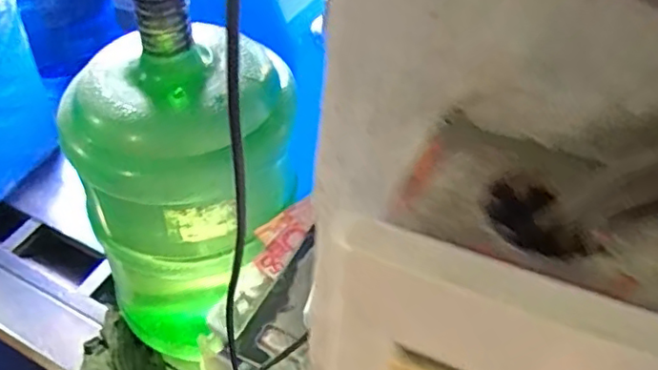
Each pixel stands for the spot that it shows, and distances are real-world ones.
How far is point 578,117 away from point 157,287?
775 millimetres

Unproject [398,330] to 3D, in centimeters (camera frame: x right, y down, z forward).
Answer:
(1.3, 3.0, 13.0)

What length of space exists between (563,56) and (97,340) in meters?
0.812

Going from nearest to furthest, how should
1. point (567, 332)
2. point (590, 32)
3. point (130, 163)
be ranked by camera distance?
point (567, 332) → point (590, 32) → point (130, 163)

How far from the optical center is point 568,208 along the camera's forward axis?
140mm

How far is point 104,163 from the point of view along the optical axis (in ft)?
1.953

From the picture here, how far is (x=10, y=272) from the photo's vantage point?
0.924 m

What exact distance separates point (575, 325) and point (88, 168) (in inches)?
22.41

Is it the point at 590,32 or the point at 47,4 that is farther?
the point at 47,4

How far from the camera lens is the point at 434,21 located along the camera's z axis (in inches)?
5.66

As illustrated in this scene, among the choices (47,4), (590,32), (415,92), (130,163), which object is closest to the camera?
(590,32)

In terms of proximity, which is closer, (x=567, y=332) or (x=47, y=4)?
(x=567, y=332)

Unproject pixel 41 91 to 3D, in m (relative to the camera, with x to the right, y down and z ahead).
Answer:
(-0.493, -0.162, 1.011)

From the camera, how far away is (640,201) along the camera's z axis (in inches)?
5.27

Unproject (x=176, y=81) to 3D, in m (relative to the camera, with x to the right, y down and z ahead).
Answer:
(-0.155, -0.105, 0.619)

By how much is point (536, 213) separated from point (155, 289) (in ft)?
2.535

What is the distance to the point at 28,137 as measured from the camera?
39.08 inches

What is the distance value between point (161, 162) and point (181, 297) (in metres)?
0.310

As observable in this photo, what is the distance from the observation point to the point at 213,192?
0.594 m

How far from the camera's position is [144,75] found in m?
0.617

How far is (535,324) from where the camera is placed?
0.111 meters

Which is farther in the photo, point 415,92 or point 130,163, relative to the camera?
point 130,163
